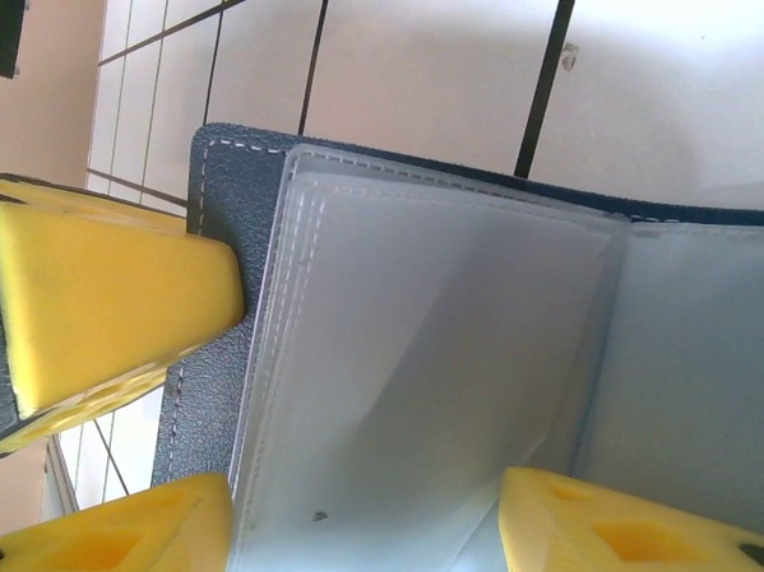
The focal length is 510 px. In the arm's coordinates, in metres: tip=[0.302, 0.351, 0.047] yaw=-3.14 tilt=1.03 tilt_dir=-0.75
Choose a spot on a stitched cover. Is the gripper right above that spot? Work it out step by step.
Stitched cover: pixel (209, 191)
Going straight down, the gripper lands at: (366, 496)
Error right in the image ≈ -0.008 m
Error up in the image ≈ 0.055 m
Image right, in the arm's axes = (cos(yaw), sin(yaw)) = (cos(-3.14), sin(-3.14)) = (-1.000, -0.002)
Image up, in the arm's axes = (-sin(yaw), cos(yaw)) = (0.002, -1.000)
Move = error right · image right + error up · image up = -0.008 · (-1.000, -0.002) + 0.055 · (0.002, -1.000) = (0.008, -0.055) m
New position = tip + move = (0.302, 0.351) + (0.008, -0.055) = (0.310, 0.296) m
Distance to move = √(0.008² + (-0.055)²) = 0.056 m
Lined up (within 0.02 m)? 0.056 ≥ 0.02, so no
